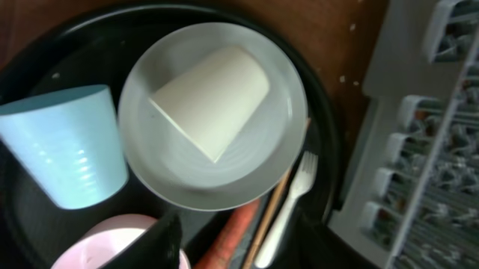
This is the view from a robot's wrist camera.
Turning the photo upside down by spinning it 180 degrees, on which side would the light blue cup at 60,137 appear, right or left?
right

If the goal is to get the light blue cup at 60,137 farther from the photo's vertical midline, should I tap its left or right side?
right

